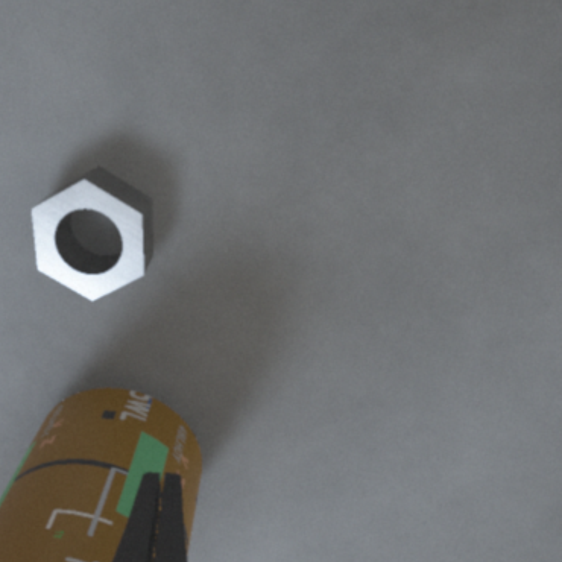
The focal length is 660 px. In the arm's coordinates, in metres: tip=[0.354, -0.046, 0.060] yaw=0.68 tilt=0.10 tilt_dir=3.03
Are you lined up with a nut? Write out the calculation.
Nut: at (78, 258)
Spot straight below the gripper: (217, 261)
Offset right in the picture ≈ -0.051 m
Offset up in the picture ≈ 0.001 m
Picture right, in the arm's axes = (cos(yaw), sin(yaw)) = (cos(0.68), sin(0.68)) = (0.778, 0.629)
Picture up, in the arm's axes = (-sin(yaw), cos(yaw)) = (-0.629, 0.778)
Move = offset right × picture right + offset up × picture up = -0.051 × (0.778, 0.629) + 0.001 × (-0.629, 0.778) = (-0.040, -0.031) m
Goal = tip + move = (0.354, -0.046) + (-0.040, -0.031) = (0.314, -0.077) m
Length of the move = √((-0.040)² + (-0.031)²) = 0.051 m
Lined up (within 0.02 m)? 0.051 ≥ 0.02, so no
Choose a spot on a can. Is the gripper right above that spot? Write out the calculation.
Can: at (56, 543)
Spot straight below the gripper: (217, 261)
Offset right in the picture ≈ -0.038 m
Offset up in the picture ≈ -0.058 m
Picture right, in the arm's axes = (cos(yaw), sin(yaw)) = (cos(0.68), sin(0.68)) = (0.778, 0.629)
Picture up, in the arm's axes = (-sin(yaw), cos(yaw)) = (-0.629, 0.778)
Move = offset right × picture right + offset up × picture up = -0.038 × (0.778, 0.629) + (-0.058) × (-0.629, 0.778) = (0.007, -0.069) m
Goal = tip + move = (0.354, -0.046) + (0.007, -0.069) = (0.361, -0.115) m
Length of the move = √(0.007² + (-0.069)²) = 0.069 m
Lined up (within 0.02 m)? 0.069 ≥ 0.02, so no
